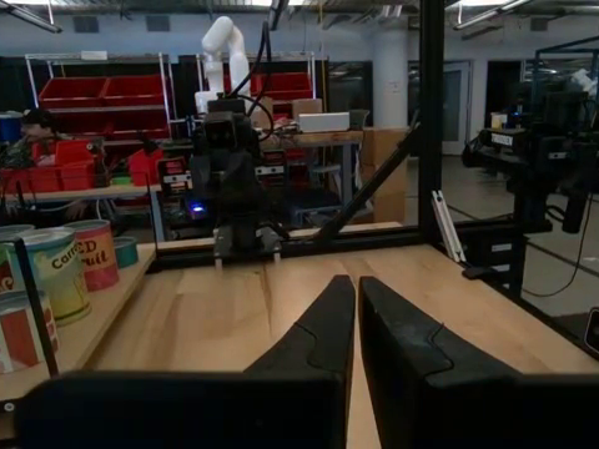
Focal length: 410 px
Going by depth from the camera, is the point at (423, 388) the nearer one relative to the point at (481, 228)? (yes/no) Yes.
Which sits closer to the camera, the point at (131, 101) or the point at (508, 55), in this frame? The point at (131, 101).
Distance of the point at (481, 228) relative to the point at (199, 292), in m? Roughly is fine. 0.6m.
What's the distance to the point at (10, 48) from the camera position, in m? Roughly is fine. 4.5m.
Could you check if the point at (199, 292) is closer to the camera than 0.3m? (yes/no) No.
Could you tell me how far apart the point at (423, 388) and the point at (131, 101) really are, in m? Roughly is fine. 4.5m.
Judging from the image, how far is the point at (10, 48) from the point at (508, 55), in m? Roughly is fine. 5.8m.
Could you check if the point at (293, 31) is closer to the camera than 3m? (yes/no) No.
